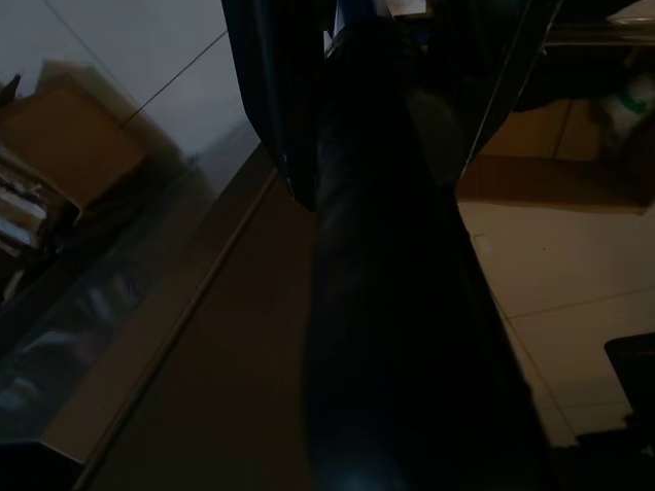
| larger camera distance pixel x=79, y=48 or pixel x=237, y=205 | Pixel x=79, y=48 |
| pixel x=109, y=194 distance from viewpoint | 91.7 cm |
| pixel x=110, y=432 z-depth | 33.7 cm |
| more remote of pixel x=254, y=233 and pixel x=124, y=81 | Pixel x=124, y=81 |
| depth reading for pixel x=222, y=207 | 52.3 cm |
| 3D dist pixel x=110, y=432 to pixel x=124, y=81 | 83.4 cm |
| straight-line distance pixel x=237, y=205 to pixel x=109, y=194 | 53.3 cm |
